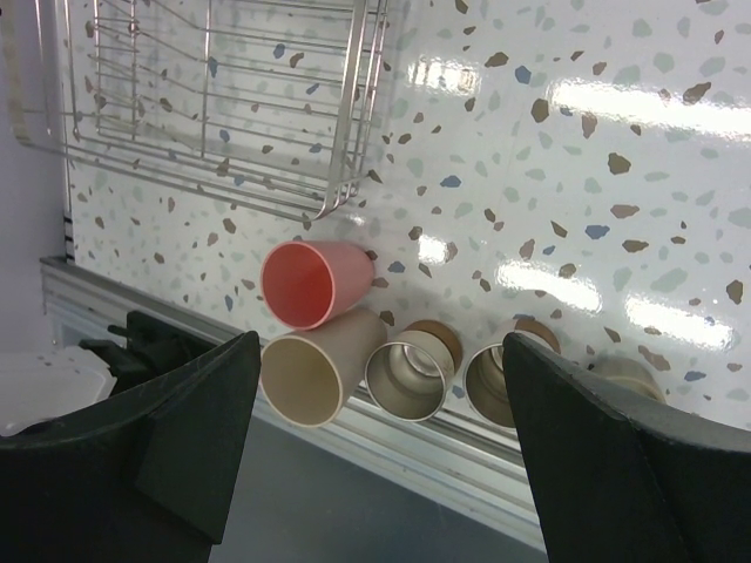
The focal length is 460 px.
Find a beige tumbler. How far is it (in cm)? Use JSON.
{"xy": [313, 368], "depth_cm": 45.4}
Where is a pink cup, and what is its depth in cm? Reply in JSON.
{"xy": [311, 280], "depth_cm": 46.0}
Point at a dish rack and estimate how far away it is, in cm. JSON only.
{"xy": [220, 100], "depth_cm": 51.0}
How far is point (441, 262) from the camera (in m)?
0.456
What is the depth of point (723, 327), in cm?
37.3
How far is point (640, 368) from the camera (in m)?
0.389
